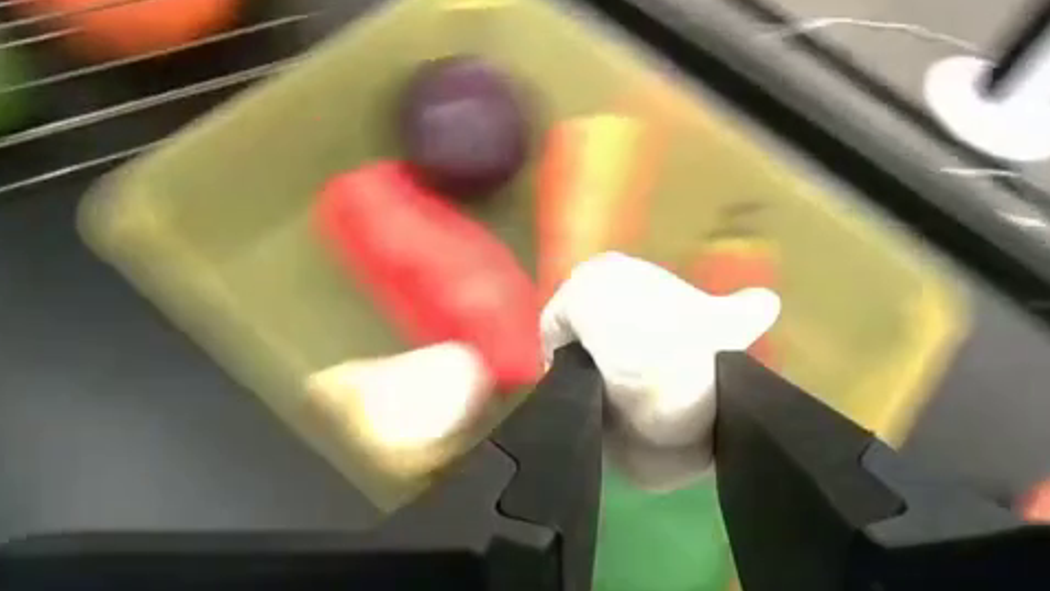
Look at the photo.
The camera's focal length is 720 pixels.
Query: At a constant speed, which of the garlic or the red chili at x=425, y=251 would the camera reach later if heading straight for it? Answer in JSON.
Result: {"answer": "the red chili"}
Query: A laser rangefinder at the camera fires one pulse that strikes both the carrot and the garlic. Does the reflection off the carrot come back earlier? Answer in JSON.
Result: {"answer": "no"}
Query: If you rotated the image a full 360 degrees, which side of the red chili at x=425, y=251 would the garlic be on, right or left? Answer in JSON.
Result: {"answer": "right"}
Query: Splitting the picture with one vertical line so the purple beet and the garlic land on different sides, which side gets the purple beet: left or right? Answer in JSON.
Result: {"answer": "left"}
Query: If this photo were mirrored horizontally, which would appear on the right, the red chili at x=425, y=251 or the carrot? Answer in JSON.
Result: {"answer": "the red chili"}
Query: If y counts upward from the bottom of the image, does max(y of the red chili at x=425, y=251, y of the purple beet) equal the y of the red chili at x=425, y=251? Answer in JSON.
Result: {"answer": "no"}
